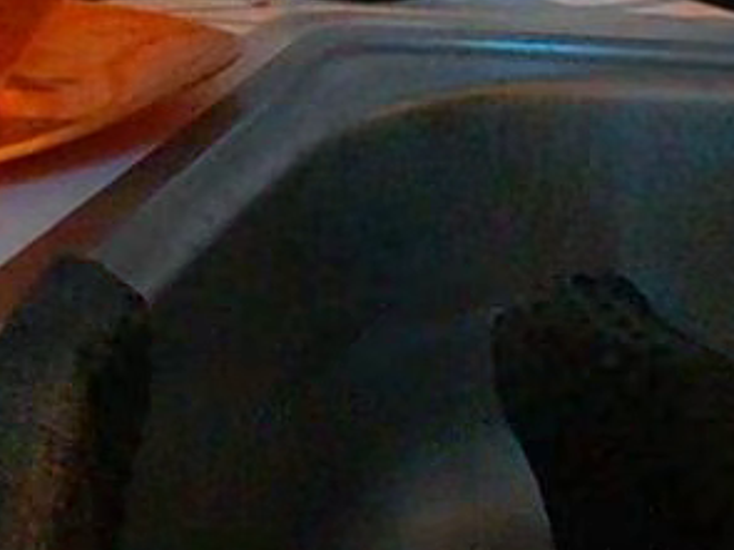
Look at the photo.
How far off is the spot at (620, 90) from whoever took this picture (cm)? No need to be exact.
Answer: Somewhere near 34 centimetres.
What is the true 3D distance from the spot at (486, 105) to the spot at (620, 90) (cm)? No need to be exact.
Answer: roughly 5 centimetres
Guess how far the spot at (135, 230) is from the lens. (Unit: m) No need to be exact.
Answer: I'd estimate 0.23 metres.
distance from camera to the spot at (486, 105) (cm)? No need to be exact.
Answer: Somewhere near 34 centimetres.
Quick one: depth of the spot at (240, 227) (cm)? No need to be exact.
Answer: Roughly 26 centimetres.
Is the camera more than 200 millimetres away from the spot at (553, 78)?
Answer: yes
